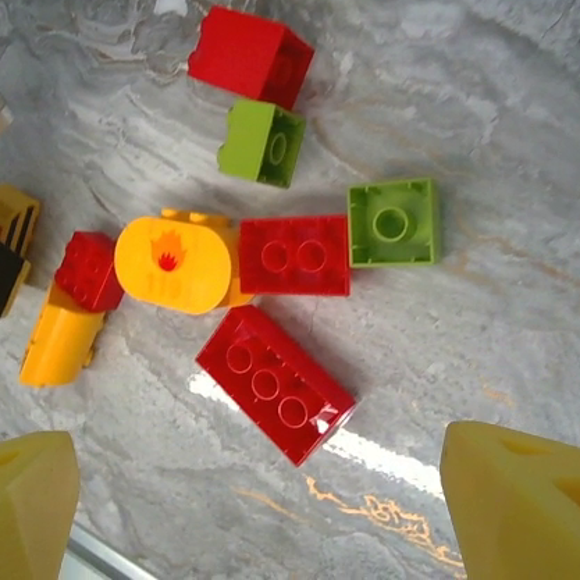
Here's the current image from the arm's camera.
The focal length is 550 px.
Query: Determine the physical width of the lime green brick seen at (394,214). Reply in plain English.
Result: Somewhere near 3.3cm.
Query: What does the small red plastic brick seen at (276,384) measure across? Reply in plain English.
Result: Around 3.5cm across.
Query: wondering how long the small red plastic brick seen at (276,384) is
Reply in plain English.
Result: Roughly 6.4cm.
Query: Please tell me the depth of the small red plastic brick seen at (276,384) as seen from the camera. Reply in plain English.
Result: The small red plastic brick seen at (276,384) sits about 22.8cm away.
